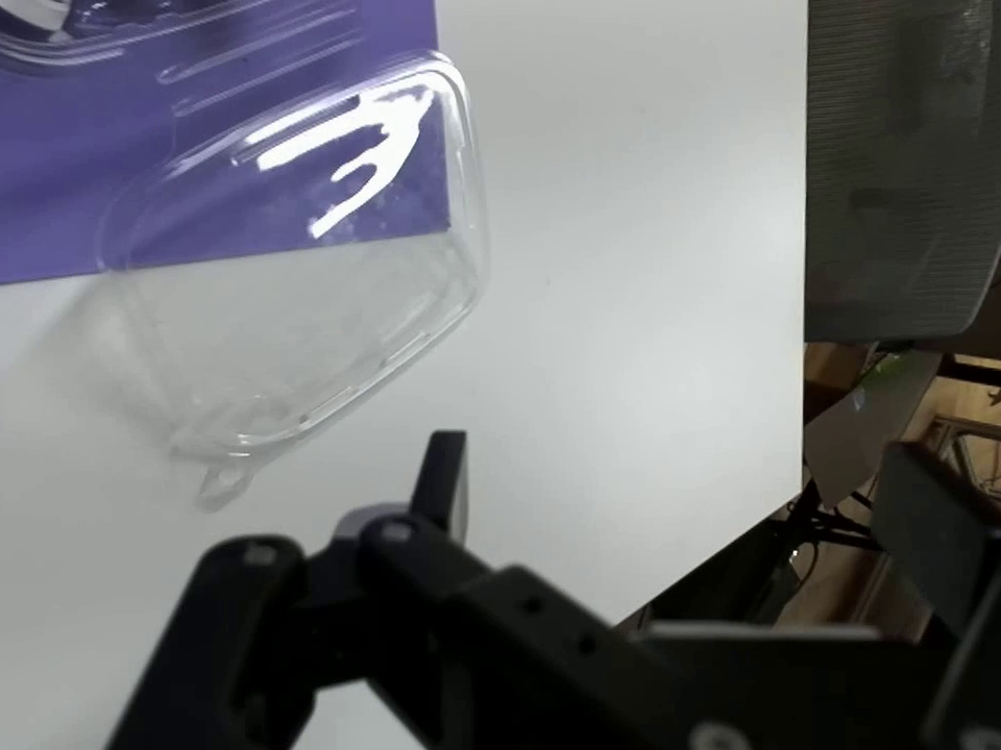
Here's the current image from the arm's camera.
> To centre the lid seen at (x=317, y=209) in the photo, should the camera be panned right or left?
left
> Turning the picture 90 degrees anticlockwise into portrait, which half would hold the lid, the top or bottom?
bottom
